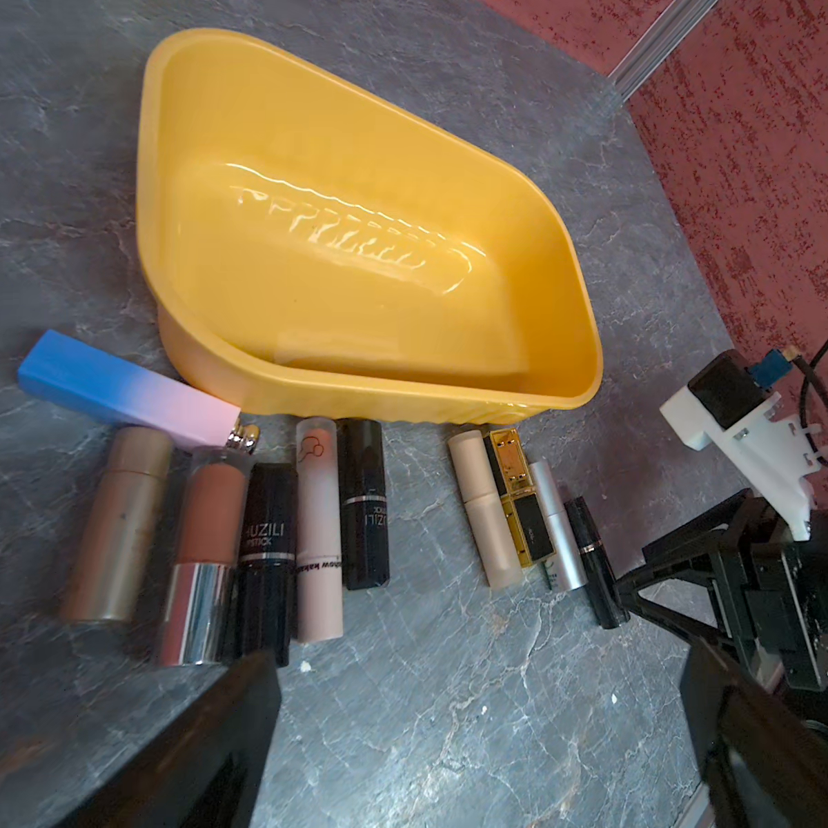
If the arm drove the camera straight at either of the blue-to-pink bar or the black lipstick at the same speed, which would leave more time to stop before impact?
Answer:
The black lipstick.
Would sliding the blue-to-pink bar leftward in the image start closing the horizontal gap to the black lipstick?
Answer:
No.
If the black lipstick is nudged a bit to the left in the camera view, does the horizontal gap between it and the blue-to-pink bar shrink?
Answer:
Yes.
At a constant speed, which of the black lipstick or the blue-to-pink bar would the camera reach later if heading straight for it?
Answer:
The black lipstick.
